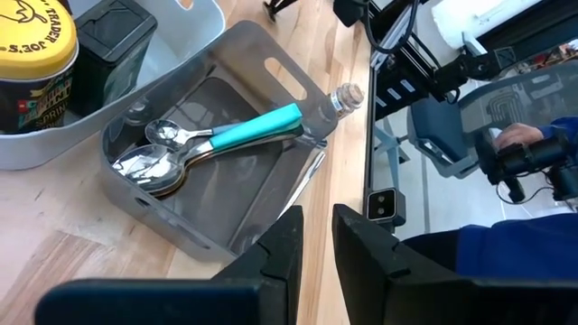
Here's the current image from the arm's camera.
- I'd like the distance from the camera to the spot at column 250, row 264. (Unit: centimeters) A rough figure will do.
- roughly 6 cm
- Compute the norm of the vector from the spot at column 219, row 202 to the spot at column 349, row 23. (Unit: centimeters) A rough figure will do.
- roughly 30 cm
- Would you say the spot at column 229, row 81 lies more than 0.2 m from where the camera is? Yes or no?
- yes
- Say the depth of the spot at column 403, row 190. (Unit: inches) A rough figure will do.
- roughly 82 in
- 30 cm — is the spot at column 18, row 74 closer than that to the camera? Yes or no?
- yes
